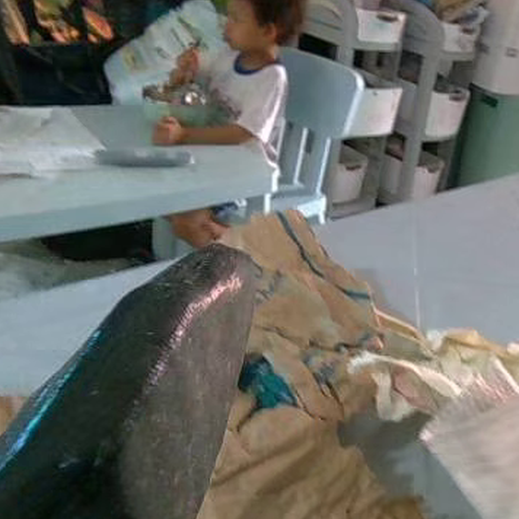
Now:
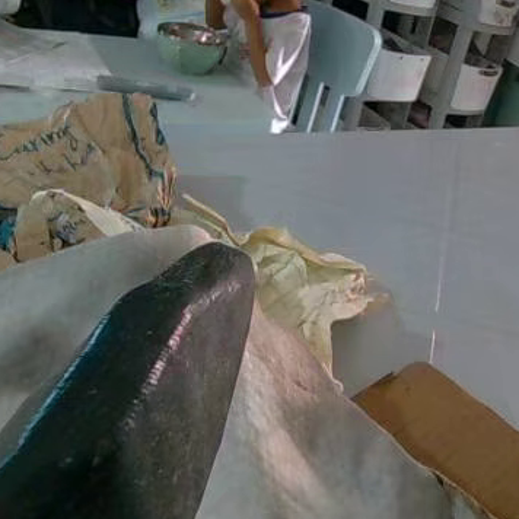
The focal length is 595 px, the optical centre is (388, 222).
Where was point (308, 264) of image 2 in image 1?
[501, 361]
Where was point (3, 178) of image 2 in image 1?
hidden
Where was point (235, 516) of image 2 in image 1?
out of view
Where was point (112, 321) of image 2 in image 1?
on the gripper
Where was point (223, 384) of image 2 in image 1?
on the gripper
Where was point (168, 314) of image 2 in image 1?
on the gripper
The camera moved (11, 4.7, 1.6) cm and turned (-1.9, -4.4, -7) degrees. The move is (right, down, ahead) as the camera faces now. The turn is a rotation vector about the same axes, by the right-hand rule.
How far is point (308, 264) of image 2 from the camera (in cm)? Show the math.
Same point in image 1: (501, 361)
Lens distortion: small
Without the rotation = (501, 361) rotated by (1.9, 4.4, 7) degrees = (531, 358)
Disparity in x = 531 - 308 = 223 px
Pixels from centre = 531 - 388 = 143 px
Depth = (focal length * move right - pixels from centre * move ahead) / disparity = (595 * 11 - 143 * 1.6) / 223 = (6545 - 228.8) / 223 = 6316.2 / 223 = 28.3 cm
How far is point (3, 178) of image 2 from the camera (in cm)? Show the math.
Same point in image 1: hidden, so can't triangulate
Depth: about 25.9 cm
